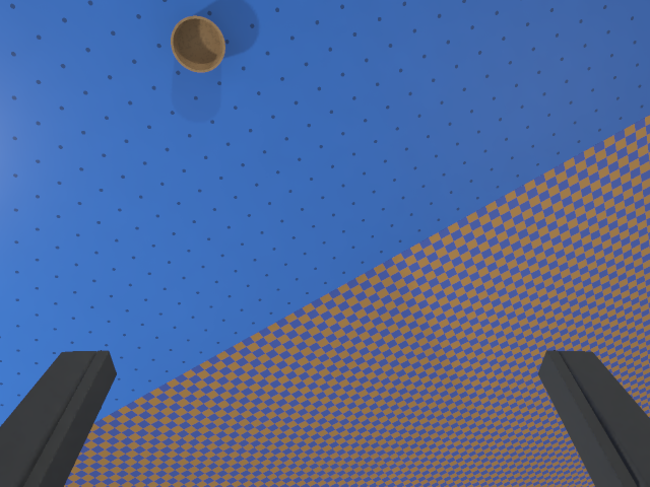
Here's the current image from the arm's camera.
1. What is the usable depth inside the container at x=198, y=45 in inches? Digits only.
0.4
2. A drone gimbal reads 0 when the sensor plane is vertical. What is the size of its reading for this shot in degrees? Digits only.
57
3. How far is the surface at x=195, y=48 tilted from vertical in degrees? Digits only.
90
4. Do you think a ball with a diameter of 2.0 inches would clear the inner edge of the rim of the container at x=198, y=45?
no
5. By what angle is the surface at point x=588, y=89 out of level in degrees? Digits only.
0
